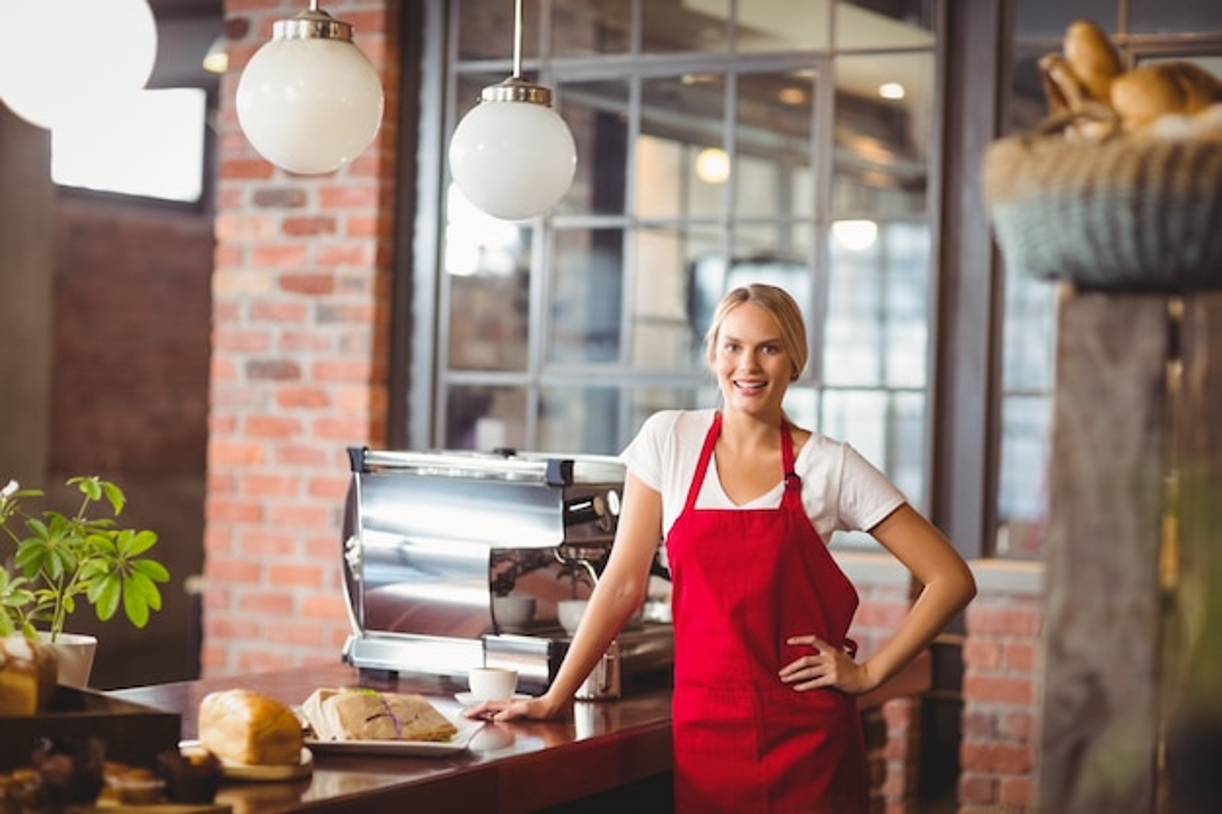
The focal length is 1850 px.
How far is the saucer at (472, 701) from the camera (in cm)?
334.0
